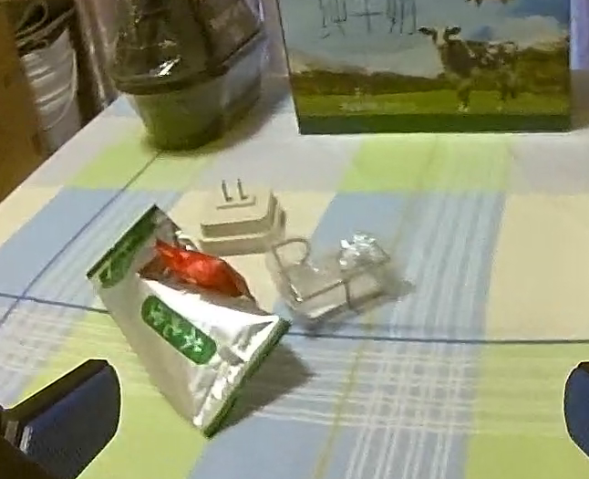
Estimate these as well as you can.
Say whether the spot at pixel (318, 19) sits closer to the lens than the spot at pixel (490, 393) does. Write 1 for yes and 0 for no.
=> 0
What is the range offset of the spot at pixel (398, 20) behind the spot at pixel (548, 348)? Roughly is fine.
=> 8 in.
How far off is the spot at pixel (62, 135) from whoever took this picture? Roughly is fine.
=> 66 in.
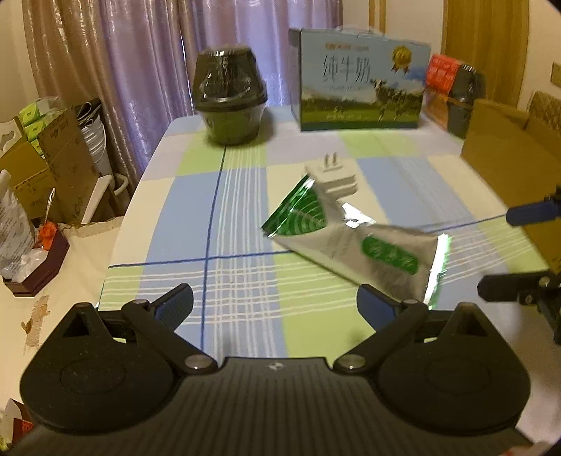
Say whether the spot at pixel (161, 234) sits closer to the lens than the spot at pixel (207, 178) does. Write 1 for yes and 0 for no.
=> 1
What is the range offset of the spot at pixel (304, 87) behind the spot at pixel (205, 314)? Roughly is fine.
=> 8 in.
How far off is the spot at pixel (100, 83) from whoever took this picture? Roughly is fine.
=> 40 in.
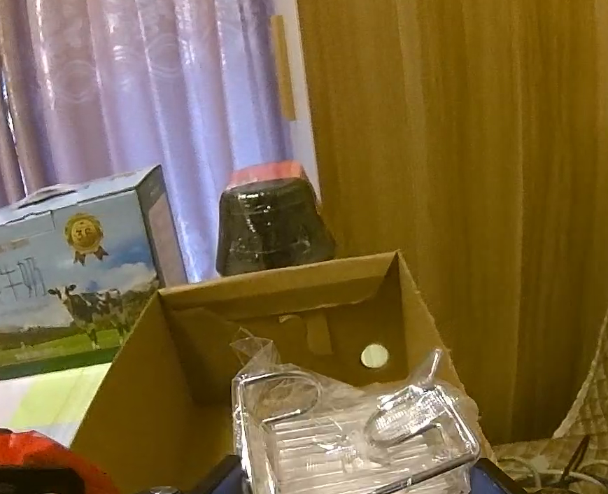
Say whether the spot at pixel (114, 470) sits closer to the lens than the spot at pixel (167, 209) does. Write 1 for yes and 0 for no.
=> 1
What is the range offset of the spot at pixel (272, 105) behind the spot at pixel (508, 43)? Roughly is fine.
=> 30 in.
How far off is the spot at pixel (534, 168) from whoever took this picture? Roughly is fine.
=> 29 in.
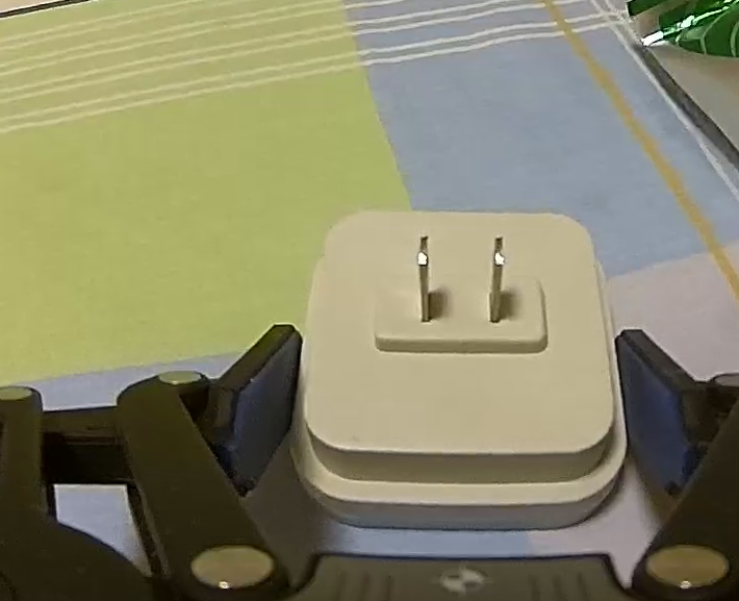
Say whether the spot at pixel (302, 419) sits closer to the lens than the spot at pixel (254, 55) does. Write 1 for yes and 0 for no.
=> 1
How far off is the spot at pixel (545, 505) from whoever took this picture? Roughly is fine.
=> 5 in.
